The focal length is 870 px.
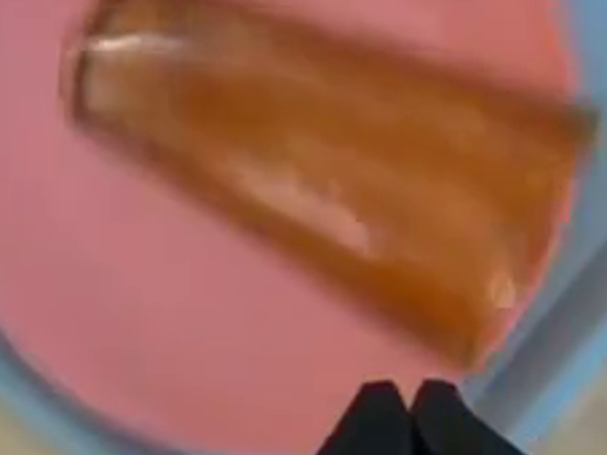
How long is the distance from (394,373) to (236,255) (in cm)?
7.4

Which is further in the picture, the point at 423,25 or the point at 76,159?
the point at 76,159

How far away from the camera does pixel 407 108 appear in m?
0.311

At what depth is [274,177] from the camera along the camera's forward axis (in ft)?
1.077

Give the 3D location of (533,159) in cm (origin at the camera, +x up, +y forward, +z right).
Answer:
(2.3, 30.0, 7.8)

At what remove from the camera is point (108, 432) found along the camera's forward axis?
0.355 meters

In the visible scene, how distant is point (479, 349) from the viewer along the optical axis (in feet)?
1.022

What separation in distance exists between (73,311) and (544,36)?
0.204 m

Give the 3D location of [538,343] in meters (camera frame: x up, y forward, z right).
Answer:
(-0.043, 0.317, 0.086)

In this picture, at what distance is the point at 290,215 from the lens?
12.92 inches

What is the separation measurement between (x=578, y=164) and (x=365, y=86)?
0.258 ft

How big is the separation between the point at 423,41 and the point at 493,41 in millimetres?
24

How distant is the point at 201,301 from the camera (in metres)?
0.340

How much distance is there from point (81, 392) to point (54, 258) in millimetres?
54

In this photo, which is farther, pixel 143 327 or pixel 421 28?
pixel 143 327

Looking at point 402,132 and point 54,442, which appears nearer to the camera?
point 402,132

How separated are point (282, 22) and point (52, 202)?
0.115 meters

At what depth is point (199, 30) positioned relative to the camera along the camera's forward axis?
12.92 inches

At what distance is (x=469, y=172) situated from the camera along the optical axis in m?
0.307

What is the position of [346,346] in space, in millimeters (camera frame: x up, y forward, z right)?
(-45, 325, 16)

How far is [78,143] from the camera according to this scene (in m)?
0.343
